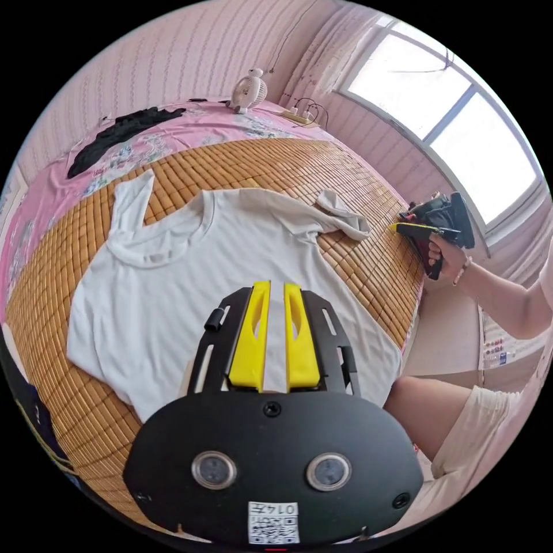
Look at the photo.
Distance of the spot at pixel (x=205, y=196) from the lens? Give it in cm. It's 36.3 cm away.
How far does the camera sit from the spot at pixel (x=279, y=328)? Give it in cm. Estimated at 31.0 cm.
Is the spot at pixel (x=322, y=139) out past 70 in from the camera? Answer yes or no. No.
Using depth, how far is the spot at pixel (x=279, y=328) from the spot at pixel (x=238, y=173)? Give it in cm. approx 48.3 cm
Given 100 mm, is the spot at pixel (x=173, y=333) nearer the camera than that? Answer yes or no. No.
